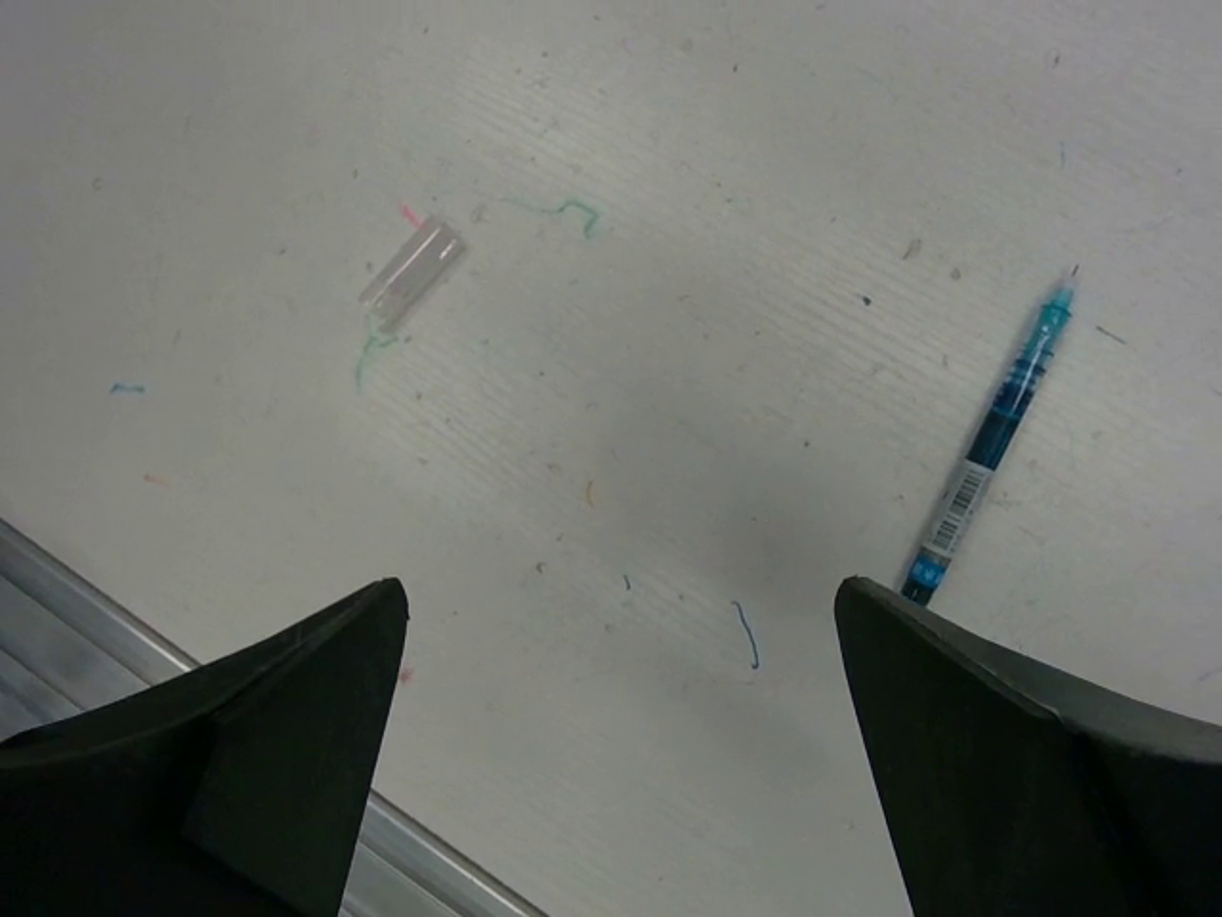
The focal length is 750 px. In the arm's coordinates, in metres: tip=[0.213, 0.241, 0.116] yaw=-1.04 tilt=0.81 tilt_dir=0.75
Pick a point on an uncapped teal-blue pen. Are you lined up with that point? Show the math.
Uncapped teal-blue pen: pixel (990, 444)
Spot straight below the gripper: (693, 495)
Offset right in the image ≈ 0.090 m
Offset up in the image ≈ 0.018 m
Image right, in the arm's axes = (cos(yaw), sin(yaw)) = (cos(-1.04), sin(-1.04)) = (0.506, -0.862)
Image up, in the arm's axes = (-sin(yaw), cos(yaw)) = (0.862, 0.506)
Move = offset right · image right + offset up · image up = 0.090 · (0.506, -0.862) + 0.018 · (0.862, 0.506) = (0.061, -0.068) m
Target = tip + move = (0.213, 0.241) + (0.061, -0.068) = (0.274, 0.173) m
Distance to move = √(0.061² + (-0.068)²) = 0.091 m
Lined up (within 0.02 m)? 0.091 ≥ 0.02, so no
